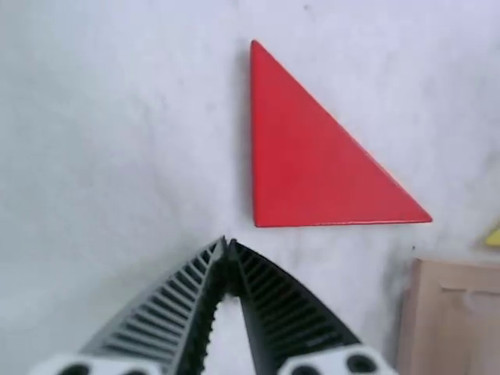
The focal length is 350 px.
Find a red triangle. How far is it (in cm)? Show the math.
Position in the image: (316, 179)
Edges: (255, 217), (344, 129)
Size in the image = √((344 - 255)² + (217 - 129)²) = 125 px
Physical size ≈ 4.5 cm
Depth = focal length · physical size / size in the image = 350 · 4.5 / 125 = 12.6 cm
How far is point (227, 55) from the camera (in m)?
0.13
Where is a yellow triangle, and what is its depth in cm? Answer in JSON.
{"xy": [494, 240], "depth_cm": 13.6}
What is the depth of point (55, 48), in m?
0.13
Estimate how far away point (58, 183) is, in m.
0.13
